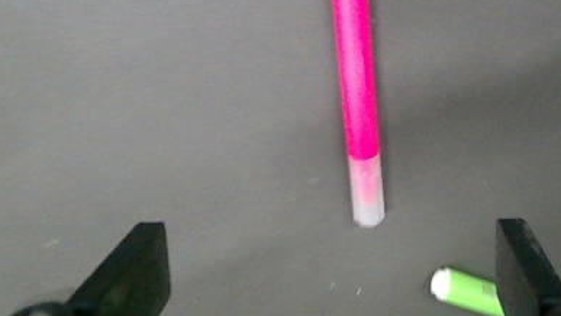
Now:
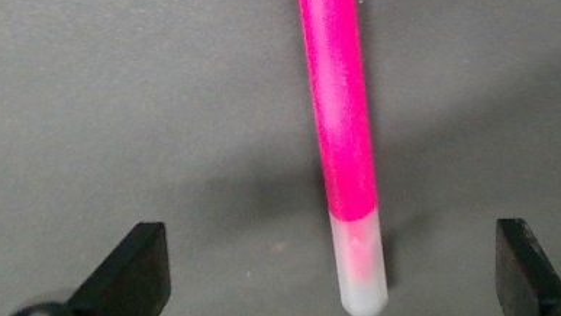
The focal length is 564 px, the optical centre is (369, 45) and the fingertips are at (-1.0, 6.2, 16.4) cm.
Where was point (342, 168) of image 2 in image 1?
[358, 126]
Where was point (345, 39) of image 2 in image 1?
[365, 44]
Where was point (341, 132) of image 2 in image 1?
[358, 104]
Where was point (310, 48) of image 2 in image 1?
[341, 51]
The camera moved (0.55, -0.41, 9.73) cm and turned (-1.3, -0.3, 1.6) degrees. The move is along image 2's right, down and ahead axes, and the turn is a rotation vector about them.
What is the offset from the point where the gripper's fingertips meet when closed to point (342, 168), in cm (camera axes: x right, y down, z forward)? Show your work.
In image 1: (358, 126)
Lens distortion: small
Without the rotation = (358, 126) rotated by (1.3, 0.3, -1.6) degrees = (363, 113)
Disparity in y = 113 - 168 = -55 px
Pixels from centre = 113 - 45 = 68 px
Depth = (focal length * move down - pixels from centre * move ahead) / disparity = (564 * (-0.41) - 68 * 9.73) / (-55) = (-231.24 - 661.64) / (-55) = -892.88 / (-55) = 16.2 cm
Right of the camera = (x - centre x) * depth / focal length = (342 - 369) * 16.2 / 564 = -0.8 cm
Down from the camera = (y - centre y) * depth / focal length = (168 - 45) * 16.2 / 564 = 3.5 cm
Offset = (right, down, depth) - fingertips = (-0.8, 3.5, 16.2) - (-1.0, 6.2, 16.4) = (0.2, -2.7, -0.2) cm
Is that point where the fingertips would close? no
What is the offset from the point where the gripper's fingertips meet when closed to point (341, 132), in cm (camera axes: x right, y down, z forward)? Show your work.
In image 1: (358, 104)
Lens distortion: small
Without the rotation = (358, 104) rotated by (1.3, 0.3, -1.6) degrees = (362, 91)
Disparity in y = 91 - 132 = -41 px
Pixels from centre = 91 - 45 = 46 px
Depth = (focal length * move down - pixels from centre * move ahead) / disparity = (564 * (-0.41) - 46 * 9.73) / (-41) = (-231.24 - 447.58) / (-41) = -678.82 / (-41) = 16.6 cm
Right of the camera = (x - centre x) * depth / focal length = (341 - 369) * 16.6 / 564 = -0.8 cm
Down from the camera = (y - centre y) * depth / focal length = (132 - 45) * 16.6 / 564 = 2.6 cm
Offset = (right, down, depth) - fingertips = (-0.8, 2.6, 16.6) - (-1.0, 6.2, 16.4) = (0.2, -3.6, 0.2) cm
Is that point where the fingertips would close? no
